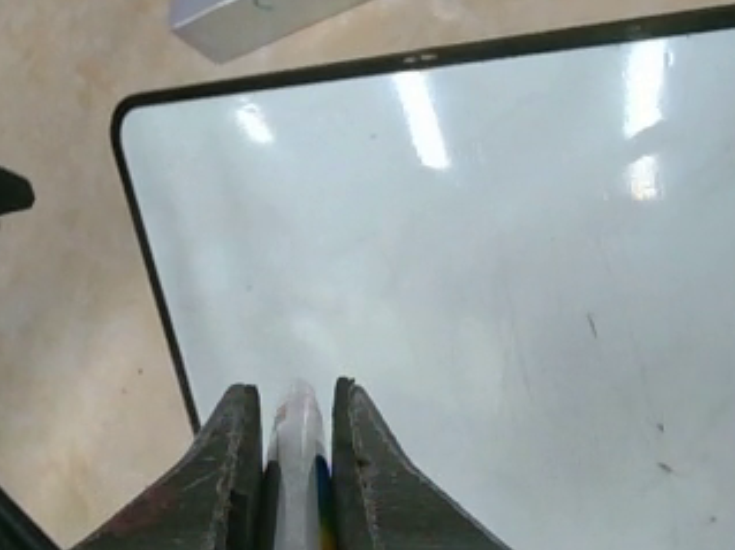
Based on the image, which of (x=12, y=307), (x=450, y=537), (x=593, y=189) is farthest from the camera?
(x=12, y=307)

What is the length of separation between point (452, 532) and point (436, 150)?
0.646ft

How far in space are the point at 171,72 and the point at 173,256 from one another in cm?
25.4

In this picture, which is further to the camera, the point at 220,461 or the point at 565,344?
the point at 565,344

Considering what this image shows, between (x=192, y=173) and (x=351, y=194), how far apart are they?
72 mm

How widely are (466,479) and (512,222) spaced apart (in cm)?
9.9

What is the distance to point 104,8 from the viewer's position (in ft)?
2.106

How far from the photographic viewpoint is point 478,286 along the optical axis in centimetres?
28.3

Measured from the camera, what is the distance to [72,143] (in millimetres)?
615

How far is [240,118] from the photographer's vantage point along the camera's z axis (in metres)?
0.313

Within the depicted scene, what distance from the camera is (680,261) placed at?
9.62 inches

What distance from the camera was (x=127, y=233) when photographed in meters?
0.554

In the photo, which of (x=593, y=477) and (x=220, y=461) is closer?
(x=220, y=461)

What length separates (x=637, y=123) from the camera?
23.7cm

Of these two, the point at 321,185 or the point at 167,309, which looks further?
the point at 167,309

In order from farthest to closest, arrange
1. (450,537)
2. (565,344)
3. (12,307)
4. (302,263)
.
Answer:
(12,307) → (302,263) → (565,344) → (450,537)

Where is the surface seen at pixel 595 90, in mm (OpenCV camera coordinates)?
(60, -48, 240)

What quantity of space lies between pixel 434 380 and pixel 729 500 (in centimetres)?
9.7

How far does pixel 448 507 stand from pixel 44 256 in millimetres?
552

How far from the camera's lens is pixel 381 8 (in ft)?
1.603

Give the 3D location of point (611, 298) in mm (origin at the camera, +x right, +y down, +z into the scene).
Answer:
(69, 7, 260)

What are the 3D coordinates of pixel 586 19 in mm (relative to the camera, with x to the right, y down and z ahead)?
(99, -116, 415)

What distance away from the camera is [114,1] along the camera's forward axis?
2.094ft
